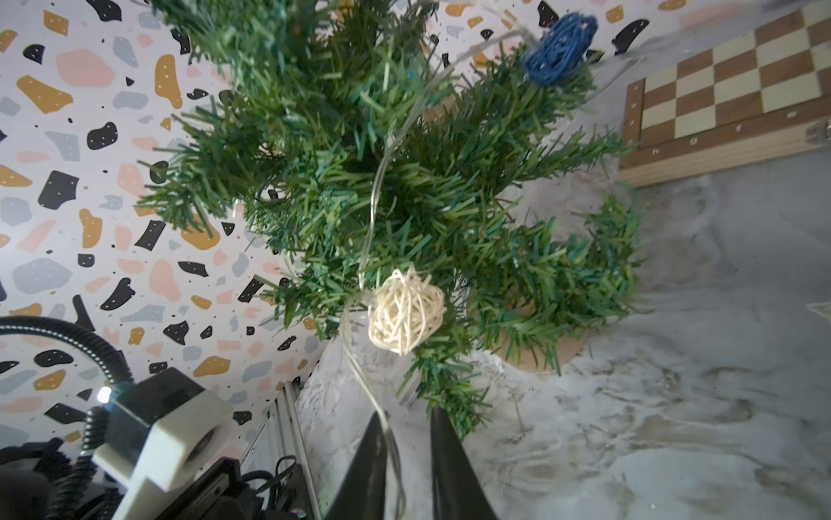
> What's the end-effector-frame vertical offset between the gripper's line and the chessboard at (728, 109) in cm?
Approximately 8.3 cm up.
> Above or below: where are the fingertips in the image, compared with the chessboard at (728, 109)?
The fingertips appear below the chessboard at (728, 109) in the image.
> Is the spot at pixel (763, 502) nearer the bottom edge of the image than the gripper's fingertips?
Yes.
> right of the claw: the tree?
no
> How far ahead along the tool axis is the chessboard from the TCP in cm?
The chessboard is 20.8 cm ahead.
